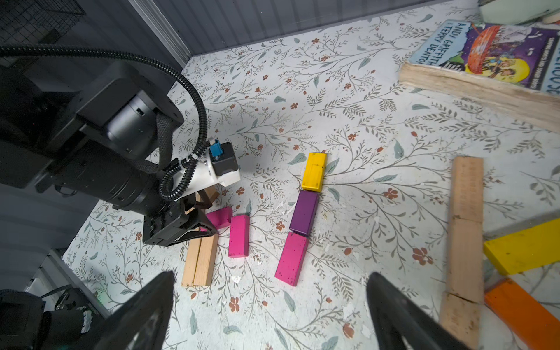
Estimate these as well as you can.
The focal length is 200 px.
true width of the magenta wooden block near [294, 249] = 3.0 cm
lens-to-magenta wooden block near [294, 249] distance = 27.3 cm
